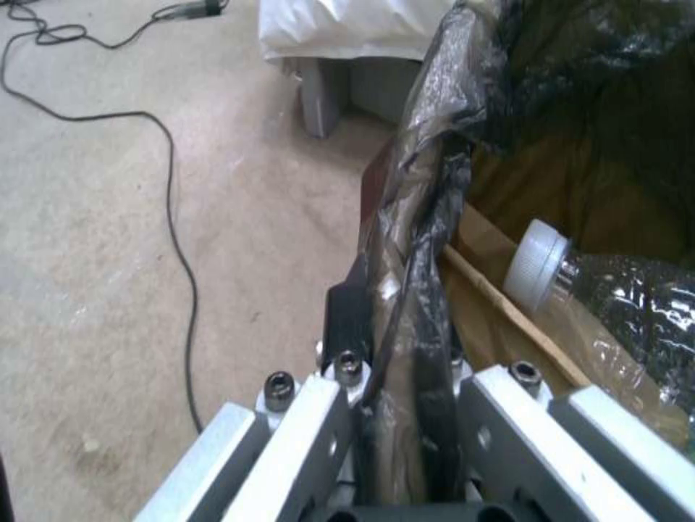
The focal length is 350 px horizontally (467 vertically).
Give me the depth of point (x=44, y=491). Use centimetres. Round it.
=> Roughly 46cm.
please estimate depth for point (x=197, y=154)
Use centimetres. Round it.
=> Roughly 83cm.
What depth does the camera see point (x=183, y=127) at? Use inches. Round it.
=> Roughly 35in.
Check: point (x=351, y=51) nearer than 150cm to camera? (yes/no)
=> Yes.
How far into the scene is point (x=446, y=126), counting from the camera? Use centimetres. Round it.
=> Roughly 14cm.
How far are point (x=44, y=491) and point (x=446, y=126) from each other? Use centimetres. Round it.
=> Roughly 61cm.
